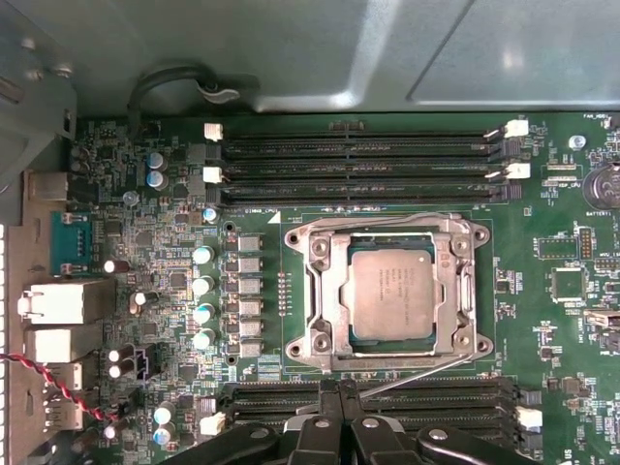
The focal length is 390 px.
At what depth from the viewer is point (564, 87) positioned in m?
0.17

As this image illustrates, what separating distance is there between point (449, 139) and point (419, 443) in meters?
0.14

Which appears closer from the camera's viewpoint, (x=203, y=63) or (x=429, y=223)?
(x=203, y=63)

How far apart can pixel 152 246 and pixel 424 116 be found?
0.15 m

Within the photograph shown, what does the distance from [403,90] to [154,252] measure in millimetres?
143

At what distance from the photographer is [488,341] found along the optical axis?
191 mm

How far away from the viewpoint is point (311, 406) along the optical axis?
0.18 metres

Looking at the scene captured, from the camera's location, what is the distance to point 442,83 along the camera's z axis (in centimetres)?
16.7

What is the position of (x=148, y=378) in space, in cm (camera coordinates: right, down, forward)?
(-7.6, 6.6, 18.0)

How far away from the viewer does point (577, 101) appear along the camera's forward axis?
0.618ft

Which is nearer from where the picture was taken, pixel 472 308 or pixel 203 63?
pixel 203 63

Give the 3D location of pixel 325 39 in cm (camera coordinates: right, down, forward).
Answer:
(0.6, -7.1, 13.7)

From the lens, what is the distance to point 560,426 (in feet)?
0.63

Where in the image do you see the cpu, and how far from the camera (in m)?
[392,294], 0.184 m

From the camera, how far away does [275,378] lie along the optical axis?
0.625 ft

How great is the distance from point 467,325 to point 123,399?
0.17 m

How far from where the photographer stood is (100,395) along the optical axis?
0.622ft

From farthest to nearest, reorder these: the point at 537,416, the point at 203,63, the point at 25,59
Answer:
the point at 537,416 > the point at 203,63 > the point at 25,59
